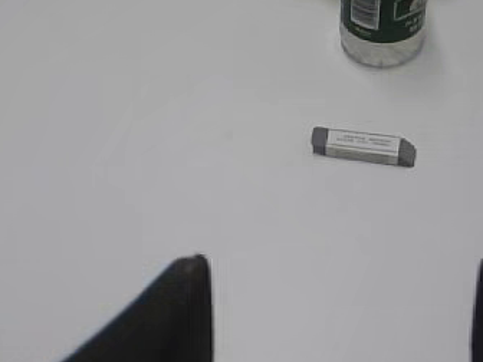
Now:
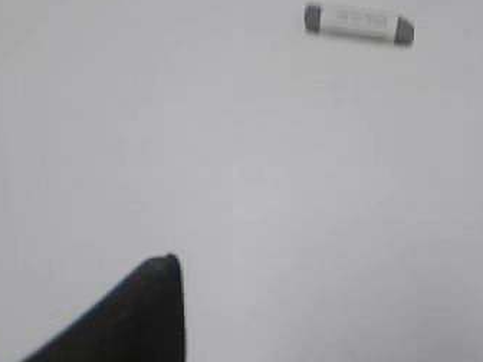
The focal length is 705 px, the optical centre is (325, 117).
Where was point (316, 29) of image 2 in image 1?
[322, 151]
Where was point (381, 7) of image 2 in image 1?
[384, 132]
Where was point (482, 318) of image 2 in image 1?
out of view
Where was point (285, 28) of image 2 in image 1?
[291, 147]
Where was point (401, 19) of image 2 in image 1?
[403, 142]
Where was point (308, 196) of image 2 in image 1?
[312, 310]
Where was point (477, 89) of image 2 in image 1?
[478, 207]
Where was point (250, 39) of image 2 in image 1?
[258, 158]
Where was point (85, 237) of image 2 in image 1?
hidden
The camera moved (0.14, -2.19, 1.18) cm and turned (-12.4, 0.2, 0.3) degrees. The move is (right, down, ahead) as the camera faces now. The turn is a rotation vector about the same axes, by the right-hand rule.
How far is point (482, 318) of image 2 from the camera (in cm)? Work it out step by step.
In image 1: out of view, so can't triangulate
Depth ~ 34.0 cm
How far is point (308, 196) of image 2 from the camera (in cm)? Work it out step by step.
In image 1: (312, 310)
Lens distortion: small
With the camera's turn undone = (312, 310) rotated by (12.4, -0.2, -0.3) degrees = (311, 153)
Disparity in y = 153 - 196 = -43 px
Pixels from centre = 153 - 117 = 36 px
Depth = (focal length * move down - pixels from centre * move ahead) / disparity = (705 * (-2.19) - 36 * 1.18) / (-43) = (-1543.95 - 42.48) / (-43) = -1586.43 / (-43) = 36.9 cm
